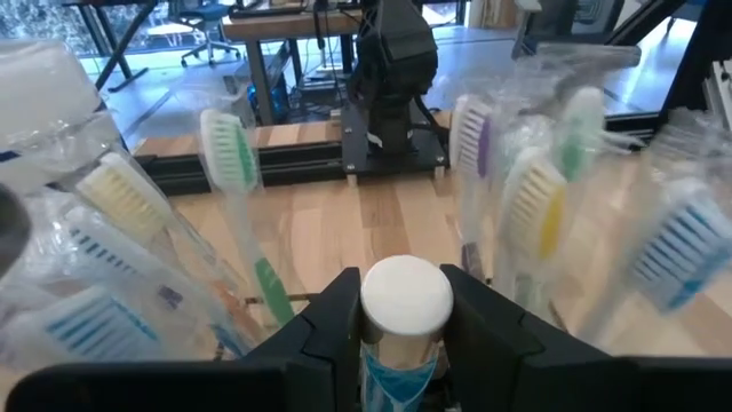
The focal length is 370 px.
<question>Camera distance of the surface at (691, 334)?
(A) 26.0 cm
(B) 16.7 cm</question>
<answer>A</answer>
<question>what depth is the surface at (64, 62) at
(A) 17.9 cm
(B) 11.6 cm
(C) 27.9 cm</question>
<answer>A</answer>
<question>What distance is there between the surface at (488, 142) and the surface at (590, 214)?
(A) 68.5 cm
(B) 32.3 cm
(C) 145.4 cm
(D) 308.4 cm</question>
<answer>B</answer>
<question>Tell me the distance between the camera and the surface at (713, 78).
(A) 23.0 cm
(B) 40.6 cm
(C) 127.3 cm
(D) 71.9 cm</question>
<answer>B</answer>
<question>Is the surface at (573, 279) more distant from the camera than 70 cm?
(A) No
(B) Yes</question>
<answer>A</answer>
<question>Which lies at the greater depth: the surface at (111, 218) or the surface at (590, 214)?
(A) the surface at (111, 218)
(B) the surface at (590, 214)</question>
<answer>B</answer>
<question>How much distance lies between the surface at (573, 279) and the surface at (691, 334), point to point?
(A) 34.6 cm
(B) 16.7 cm
(C) 8.1 cm</question>
<answer>C</answer>
